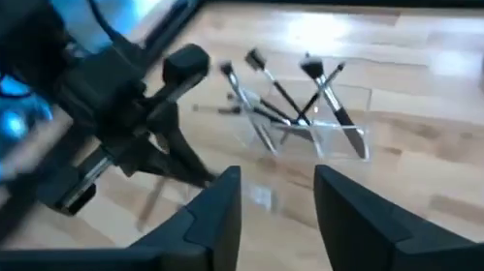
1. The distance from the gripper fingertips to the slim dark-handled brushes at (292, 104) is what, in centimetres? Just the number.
36.5
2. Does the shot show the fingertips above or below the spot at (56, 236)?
above
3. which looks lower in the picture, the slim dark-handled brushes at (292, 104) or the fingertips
the fingertips
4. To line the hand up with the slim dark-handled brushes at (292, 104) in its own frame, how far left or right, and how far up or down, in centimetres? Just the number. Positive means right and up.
(4.6, -7.5)
